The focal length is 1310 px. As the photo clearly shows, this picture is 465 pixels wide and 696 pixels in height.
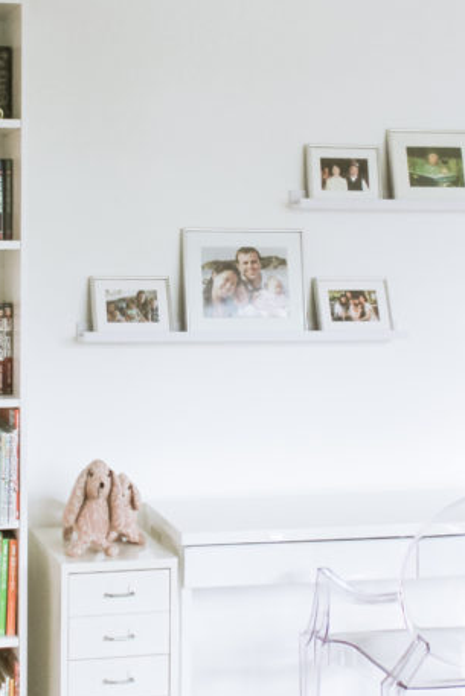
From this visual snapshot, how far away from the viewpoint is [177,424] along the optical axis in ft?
11.6

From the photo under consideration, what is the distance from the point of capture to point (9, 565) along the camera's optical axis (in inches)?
125

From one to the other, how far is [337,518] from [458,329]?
0.77 meters

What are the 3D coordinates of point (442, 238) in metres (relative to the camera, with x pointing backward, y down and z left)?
(-3.74, -0.31, -0.59)

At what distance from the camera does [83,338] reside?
11.2ft

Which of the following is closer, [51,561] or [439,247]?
[51,561]

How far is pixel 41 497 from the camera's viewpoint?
3.47 m

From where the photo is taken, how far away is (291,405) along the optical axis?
11.9ft

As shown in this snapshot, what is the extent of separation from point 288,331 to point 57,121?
84 cm

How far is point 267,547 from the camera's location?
3.16 meters

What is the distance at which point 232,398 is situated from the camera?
3.58m

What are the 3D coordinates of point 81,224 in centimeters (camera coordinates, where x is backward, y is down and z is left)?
(-344, -32, 40)

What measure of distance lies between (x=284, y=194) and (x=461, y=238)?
21.3 inches

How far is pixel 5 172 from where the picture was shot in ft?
10.3

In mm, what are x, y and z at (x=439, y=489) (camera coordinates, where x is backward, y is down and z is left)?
(-3748, 402, -586)

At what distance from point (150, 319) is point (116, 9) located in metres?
0.82

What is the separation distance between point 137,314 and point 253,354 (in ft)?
1.14

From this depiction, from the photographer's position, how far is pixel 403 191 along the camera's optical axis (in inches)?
143

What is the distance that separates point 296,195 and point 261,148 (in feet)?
0.53
